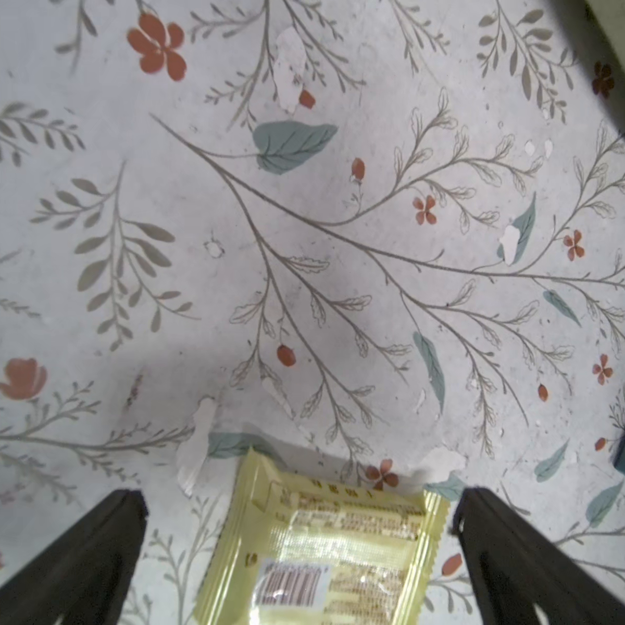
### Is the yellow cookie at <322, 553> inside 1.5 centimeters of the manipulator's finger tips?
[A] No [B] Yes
[A]

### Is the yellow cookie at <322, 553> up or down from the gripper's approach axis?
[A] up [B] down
[B]

